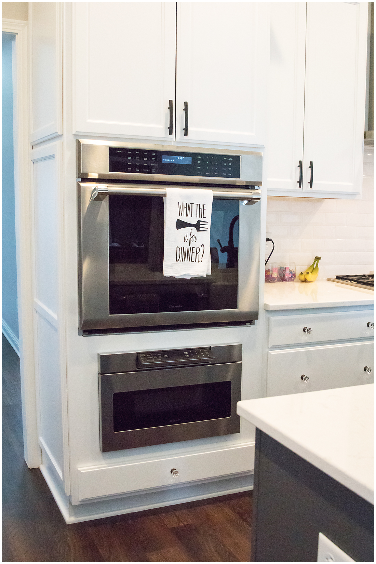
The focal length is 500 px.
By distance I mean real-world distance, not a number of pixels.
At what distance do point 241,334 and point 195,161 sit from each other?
79 cm

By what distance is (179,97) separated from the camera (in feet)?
6.64

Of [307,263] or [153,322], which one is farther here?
[307,263]

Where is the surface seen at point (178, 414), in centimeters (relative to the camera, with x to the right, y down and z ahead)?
(-4, 57, 218)

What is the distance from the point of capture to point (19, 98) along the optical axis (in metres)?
2.36

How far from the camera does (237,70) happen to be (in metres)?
2.11

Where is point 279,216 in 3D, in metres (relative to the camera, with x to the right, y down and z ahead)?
(0.55, -0.39, 3.04)

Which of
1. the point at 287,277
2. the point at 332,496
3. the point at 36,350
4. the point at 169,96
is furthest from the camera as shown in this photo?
the point at 287,277

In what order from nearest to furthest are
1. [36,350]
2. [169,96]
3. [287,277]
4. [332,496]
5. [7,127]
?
[332,496] < [169,96] < [36,350] < [287,277] < [7,127]

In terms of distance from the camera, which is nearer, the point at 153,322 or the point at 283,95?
the point at 153,322

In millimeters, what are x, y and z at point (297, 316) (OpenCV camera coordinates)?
(512, 158, 2340)

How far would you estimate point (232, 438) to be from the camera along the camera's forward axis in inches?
90.6

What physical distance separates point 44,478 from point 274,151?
200cm

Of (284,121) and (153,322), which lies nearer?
(153,322)

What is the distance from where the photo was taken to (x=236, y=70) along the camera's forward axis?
211 centimetres

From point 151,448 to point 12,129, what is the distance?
3.76 m

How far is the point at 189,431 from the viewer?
7.17ft

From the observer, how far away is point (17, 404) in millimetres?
3400

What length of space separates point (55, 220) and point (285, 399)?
4.28 feet

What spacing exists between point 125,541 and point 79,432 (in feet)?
1.51

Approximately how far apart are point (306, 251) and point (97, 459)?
1806mm

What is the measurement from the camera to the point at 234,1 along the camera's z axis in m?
2.06

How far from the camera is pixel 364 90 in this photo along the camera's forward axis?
107 inches
